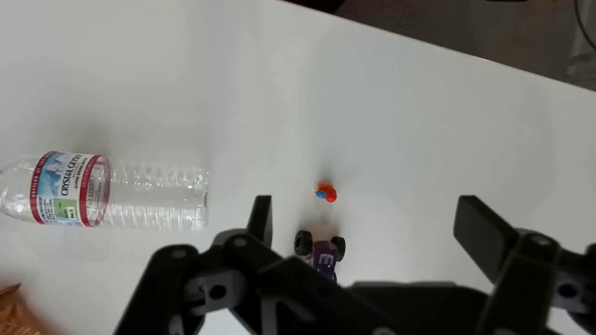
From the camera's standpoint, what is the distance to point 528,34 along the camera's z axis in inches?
47.43

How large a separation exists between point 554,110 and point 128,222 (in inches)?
20.74

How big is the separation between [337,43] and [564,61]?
1.286 m

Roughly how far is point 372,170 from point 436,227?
0.113m

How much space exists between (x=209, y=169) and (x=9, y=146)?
0.182 m

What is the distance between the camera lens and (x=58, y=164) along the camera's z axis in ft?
0.863

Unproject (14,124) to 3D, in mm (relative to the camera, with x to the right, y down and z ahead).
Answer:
(-266, -42, 319)

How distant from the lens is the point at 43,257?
334 millimetres

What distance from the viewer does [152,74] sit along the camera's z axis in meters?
0.339

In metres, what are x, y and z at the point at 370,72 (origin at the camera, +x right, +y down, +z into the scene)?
(0.080, -0.109, 0.385)

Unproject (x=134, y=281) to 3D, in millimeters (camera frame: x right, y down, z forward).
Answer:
(-171, 116, 354)

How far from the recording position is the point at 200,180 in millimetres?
354

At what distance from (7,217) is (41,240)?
0.119 feet

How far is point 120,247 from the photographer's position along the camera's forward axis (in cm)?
34.8

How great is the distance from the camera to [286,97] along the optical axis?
1.206ft

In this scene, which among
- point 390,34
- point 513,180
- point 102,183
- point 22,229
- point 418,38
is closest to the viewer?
point 102,183

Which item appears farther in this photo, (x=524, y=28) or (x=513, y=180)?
(x=524, y=28)

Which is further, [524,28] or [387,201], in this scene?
[524,28]

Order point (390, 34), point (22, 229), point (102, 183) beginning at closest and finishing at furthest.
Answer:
point (102, 183)
point (22, 229)
point (390, 34)

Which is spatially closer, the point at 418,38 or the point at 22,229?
the point at 22,229

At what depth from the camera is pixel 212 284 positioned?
0.112 meters

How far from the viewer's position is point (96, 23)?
0.325m

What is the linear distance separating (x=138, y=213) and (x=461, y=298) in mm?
328
